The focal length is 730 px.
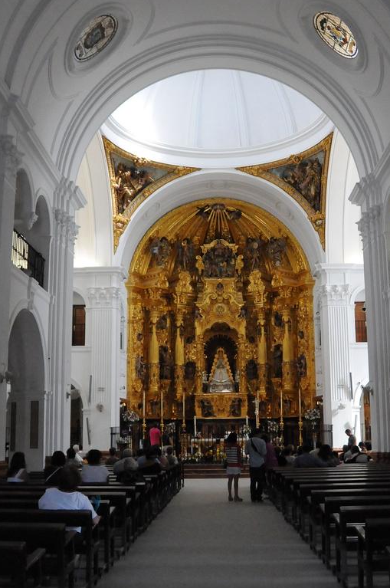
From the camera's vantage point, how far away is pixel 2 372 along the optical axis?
12.9 m

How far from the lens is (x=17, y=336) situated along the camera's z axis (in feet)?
53.5

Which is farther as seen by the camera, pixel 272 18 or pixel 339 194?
pixel 339 194

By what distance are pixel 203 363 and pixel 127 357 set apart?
3.48 metres

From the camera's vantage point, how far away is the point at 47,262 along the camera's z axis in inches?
670

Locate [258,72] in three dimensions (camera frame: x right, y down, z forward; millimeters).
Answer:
(1633, -5666, 18649)

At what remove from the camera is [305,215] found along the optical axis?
87.4 ft

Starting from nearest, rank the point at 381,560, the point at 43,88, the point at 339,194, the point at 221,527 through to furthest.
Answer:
the point at 381,560, the point at 221,527, the point at 43,88, the point at 339,194

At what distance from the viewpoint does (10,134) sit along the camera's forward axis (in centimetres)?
1378

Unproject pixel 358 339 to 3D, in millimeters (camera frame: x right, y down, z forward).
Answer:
(6072, 1674, 26641)

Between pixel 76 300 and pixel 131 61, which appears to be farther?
pixel 76 300

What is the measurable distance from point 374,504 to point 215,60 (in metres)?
13.9

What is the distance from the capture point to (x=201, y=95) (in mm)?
26640

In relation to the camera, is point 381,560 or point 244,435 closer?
point 381,560

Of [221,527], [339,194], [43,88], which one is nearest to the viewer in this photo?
[221,527]

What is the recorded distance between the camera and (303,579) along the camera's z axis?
686 centimetres

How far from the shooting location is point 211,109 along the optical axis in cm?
2696

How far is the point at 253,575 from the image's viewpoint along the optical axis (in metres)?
7.10

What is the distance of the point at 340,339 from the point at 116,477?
16157mm

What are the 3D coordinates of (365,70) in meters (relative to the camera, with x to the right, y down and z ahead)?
(3.69, -4.83, 15.68)

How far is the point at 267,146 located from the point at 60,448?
14329 millimetres

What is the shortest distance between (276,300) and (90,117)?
14.7 metres

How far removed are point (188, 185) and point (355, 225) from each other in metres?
6.48
